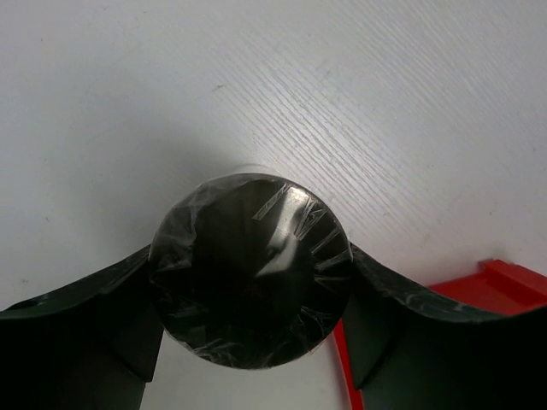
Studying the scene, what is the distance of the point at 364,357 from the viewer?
0.103 meters

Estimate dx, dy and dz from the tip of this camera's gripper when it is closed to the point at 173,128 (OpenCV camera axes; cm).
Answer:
(-6.5, -7.7, 10.4)

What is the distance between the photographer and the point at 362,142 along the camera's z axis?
0.856 ft

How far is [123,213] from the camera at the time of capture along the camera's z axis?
0.262m

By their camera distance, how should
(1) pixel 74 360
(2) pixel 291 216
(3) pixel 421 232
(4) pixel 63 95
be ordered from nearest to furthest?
(1) pixel 74 360
(2) pixel 291 216
(4) pixel 63 95
(3) pixel 421 232

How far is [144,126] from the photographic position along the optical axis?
0.827ft

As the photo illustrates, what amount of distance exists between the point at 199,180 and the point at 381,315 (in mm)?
198

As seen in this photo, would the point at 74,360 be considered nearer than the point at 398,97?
Yes

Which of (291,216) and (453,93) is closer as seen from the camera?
(291,216)

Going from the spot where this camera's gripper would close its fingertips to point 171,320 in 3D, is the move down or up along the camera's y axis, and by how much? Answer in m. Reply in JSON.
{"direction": "down", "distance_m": 0.020}

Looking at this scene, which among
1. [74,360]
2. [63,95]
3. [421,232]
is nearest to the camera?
[74,360]

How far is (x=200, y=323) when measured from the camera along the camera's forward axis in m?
0.109

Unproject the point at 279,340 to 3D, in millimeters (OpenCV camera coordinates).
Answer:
(4, 44, 111)

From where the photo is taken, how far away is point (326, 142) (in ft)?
0.853

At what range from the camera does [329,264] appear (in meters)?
0.111

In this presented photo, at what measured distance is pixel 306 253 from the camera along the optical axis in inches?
4.28

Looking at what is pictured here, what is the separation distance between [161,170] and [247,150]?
6.8 cm

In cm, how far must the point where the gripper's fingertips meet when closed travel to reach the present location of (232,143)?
12.8

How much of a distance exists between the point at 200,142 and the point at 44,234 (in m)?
0.144

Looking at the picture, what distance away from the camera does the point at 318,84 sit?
0.829ft

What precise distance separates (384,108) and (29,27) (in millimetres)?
267

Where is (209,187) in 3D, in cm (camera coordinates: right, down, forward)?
(-1.9, -0.7, 11.1)

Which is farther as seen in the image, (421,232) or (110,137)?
(421,232)

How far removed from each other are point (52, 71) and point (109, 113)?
0.050m

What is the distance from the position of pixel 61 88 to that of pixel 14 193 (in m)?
0.089

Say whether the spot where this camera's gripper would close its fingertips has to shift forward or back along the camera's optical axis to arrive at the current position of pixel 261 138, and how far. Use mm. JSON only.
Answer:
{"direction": "forward", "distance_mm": 108}

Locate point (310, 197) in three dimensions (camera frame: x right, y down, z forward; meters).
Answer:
(0.014, -0.003, 0.109)
